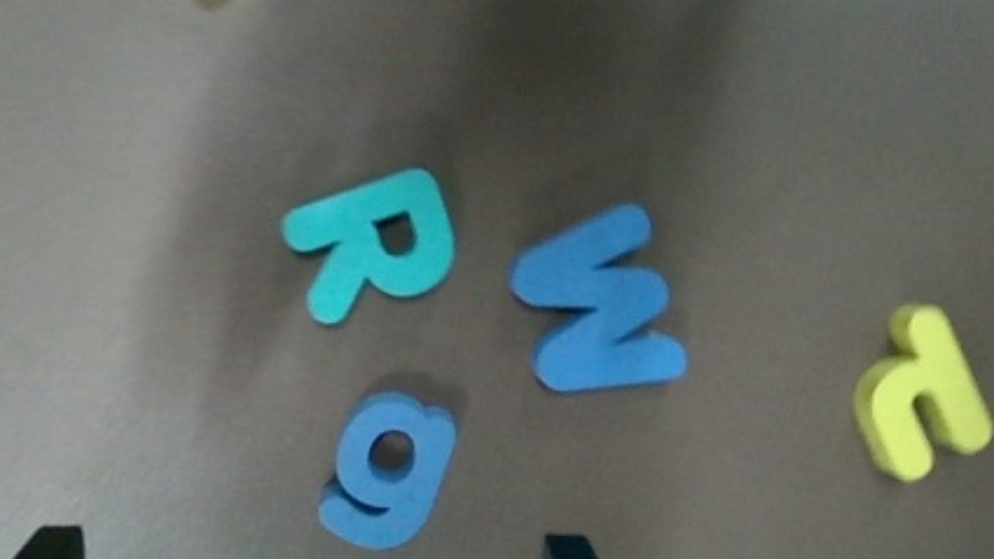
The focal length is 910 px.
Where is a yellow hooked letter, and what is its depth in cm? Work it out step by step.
Position in the image: (922, 396)
Edge pixels: (853, 417), (969, 368)
Size in the image = √((969 − 853)² + (417 − 368)²) = 126 px
Physical size ≈ 2.6 cm
Distance from the camera = focal length × physical size ÷ size in the image = 910 × 2.6 ÷ 126 = 18.8 cm
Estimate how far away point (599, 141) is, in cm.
19.9
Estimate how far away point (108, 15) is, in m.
0.196
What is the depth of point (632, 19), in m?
0.197
